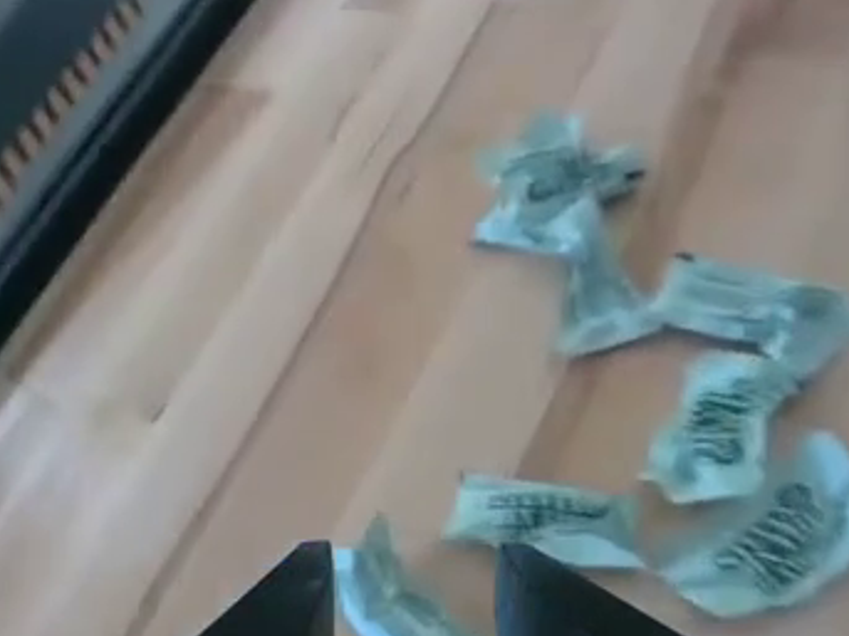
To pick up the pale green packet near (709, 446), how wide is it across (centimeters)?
2.5 centimeters
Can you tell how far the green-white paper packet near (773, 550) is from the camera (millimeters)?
203 millimeters
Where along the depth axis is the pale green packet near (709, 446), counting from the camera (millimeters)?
216 millimeters
